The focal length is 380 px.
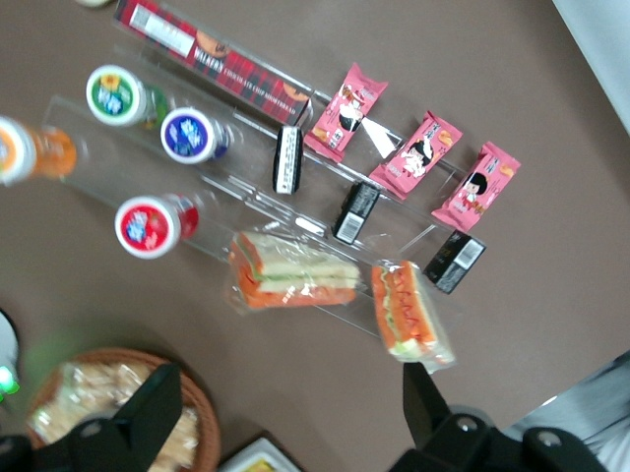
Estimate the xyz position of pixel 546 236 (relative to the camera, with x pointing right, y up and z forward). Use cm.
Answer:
(35.6, 0.0, 58.9)

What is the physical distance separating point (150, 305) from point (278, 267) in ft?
1.166

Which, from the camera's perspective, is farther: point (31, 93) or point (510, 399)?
point (510, 399)

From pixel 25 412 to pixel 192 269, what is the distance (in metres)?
0.373

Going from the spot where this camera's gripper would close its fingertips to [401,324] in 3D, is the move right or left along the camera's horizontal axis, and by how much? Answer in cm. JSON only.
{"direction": "right", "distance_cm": 8.7}

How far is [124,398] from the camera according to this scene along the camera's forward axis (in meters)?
0.556

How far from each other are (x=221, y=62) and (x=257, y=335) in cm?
40.0

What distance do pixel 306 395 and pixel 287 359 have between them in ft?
0.238

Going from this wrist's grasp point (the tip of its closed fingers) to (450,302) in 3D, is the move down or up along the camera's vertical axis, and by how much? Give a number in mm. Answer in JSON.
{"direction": "down", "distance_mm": 52}

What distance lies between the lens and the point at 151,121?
447 mm

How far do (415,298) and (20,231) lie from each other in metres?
0.587

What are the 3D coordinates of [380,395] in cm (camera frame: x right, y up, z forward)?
(10.2, -26.6, 63.0)

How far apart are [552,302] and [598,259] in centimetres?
9.8

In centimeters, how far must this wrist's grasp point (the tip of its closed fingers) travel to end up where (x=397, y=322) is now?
22.7

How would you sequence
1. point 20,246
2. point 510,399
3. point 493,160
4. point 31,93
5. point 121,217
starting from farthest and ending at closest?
point 510,399 → point 20,246 → point 31,93 → point 493,160 → point 121,217

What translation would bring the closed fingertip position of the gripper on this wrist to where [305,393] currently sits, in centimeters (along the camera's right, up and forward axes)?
(-1.3, -20.8, 47.2)

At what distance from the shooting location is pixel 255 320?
0.603m

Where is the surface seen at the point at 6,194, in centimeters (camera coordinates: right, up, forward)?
(-46.6, 6.3, 55.9)

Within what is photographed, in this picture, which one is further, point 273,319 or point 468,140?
point 273,319

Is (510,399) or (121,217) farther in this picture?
(510,399)

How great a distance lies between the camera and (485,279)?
1.963ft

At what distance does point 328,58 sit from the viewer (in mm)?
538

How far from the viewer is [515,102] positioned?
553 millimetres

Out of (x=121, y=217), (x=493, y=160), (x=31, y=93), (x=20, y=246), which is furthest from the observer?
(x=20, y=246)

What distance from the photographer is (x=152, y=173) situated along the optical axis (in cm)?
55.2

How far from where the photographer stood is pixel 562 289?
60.4 cm

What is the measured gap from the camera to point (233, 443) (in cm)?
64.2
